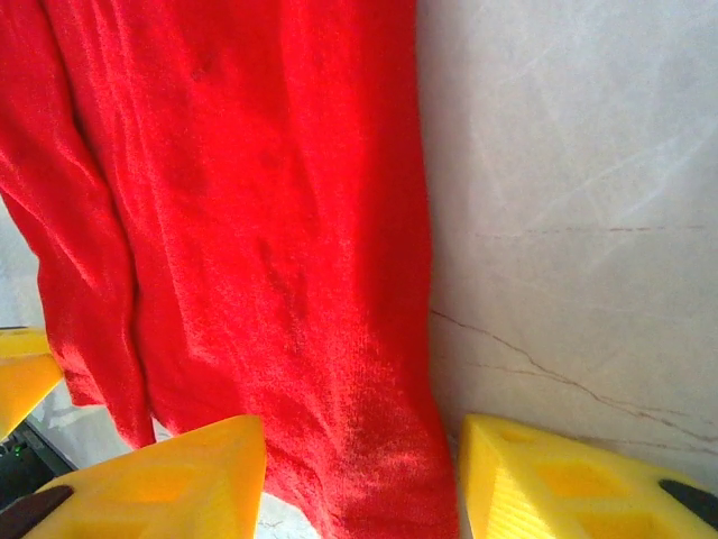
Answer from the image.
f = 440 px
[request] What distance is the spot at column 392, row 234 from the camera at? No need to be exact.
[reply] 8 centimeters
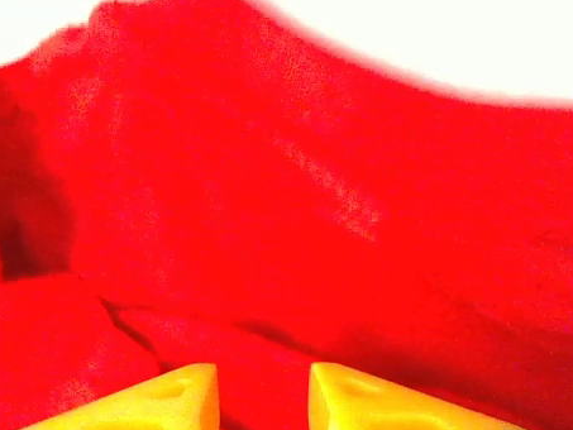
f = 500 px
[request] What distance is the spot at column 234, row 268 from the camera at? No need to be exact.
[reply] 12 centimeters
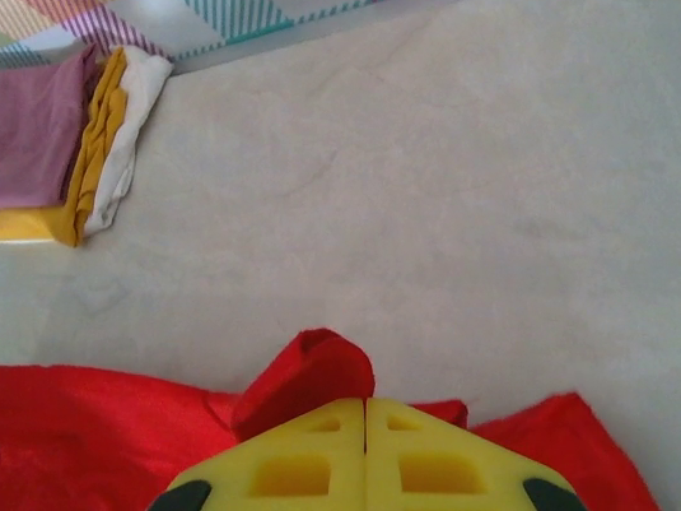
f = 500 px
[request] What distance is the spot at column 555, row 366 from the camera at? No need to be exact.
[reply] 27 centimeters
